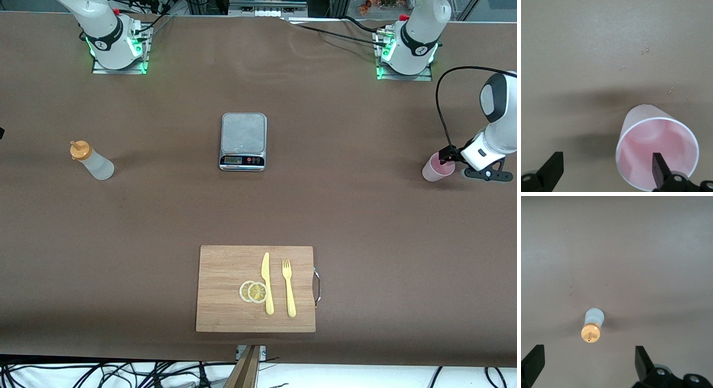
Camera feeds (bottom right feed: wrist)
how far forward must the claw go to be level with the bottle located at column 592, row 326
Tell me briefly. 25.5 centimeters along the approach axis.
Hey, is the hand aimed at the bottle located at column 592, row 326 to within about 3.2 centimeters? No
